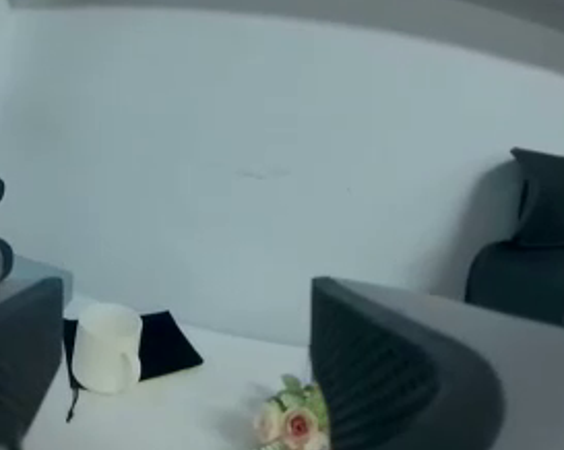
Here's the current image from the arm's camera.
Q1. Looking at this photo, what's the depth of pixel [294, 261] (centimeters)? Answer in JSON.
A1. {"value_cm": 61.1}

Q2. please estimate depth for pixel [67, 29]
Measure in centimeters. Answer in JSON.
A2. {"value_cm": 42.7}

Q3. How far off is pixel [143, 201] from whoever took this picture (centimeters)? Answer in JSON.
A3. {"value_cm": 54.8}

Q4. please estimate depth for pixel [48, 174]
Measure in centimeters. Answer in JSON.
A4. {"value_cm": 51.1}

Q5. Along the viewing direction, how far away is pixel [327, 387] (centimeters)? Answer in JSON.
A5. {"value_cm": 9.1}

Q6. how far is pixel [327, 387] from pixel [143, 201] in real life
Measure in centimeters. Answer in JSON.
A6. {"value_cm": 53.6}

